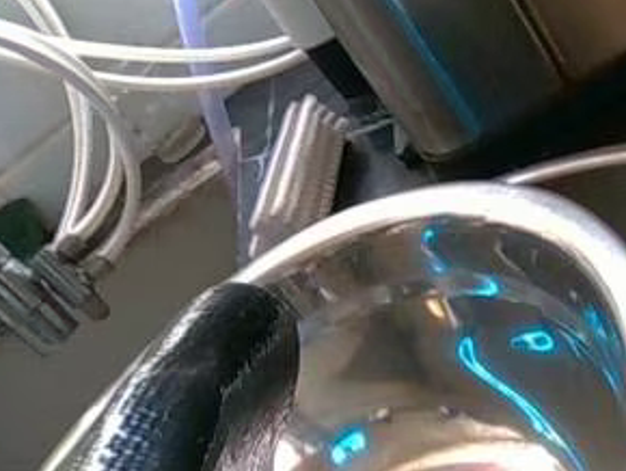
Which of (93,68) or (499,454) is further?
(93,68)

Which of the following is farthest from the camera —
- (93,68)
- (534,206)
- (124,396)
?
(93,68)

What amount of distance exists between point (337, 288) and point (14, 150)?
38.5cm

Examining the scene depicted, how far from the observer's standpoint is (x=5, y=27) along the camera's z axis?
0.357m

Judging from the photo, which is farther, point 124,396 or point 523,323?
point 523,323

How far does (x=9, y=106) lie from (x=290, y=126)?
0.231 m

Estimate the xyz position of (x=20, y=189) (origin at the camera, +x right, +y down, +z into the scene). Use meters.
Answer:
(-0.168, -0.026, 0.520)

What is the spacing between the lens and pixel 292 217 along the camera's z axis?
288 millimetres

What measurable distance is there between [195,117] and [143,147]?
0.035 m

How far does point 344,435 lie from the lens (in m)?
0.172

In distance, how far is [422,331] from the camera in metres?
0.162

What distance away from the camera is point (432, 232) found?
0.500 feet

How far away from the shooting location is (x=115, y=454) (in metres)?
0.065

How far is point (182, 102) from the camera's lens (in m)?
0.474

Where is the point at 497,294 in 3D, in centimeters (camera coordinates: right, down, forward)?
(3.2, 1.0, 14.7)

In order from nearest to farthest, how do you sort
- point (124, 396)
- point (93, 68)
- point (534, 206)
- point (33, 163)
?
point (124, 396)
point (534, 206)
point (93, 68)
point (33, 163)

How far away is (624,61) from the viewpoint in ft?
0.784

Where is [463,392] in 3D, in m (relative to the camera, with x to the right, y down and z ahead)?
(0.029, 0.029, 0.160)

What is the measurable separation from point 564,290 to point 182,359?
7.4cm

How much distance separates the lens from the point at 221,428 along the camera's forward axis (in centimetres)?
7.2

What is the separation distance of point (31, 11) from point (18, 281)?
0.562 feet

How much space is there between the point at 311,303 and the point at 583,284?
2.51 inches
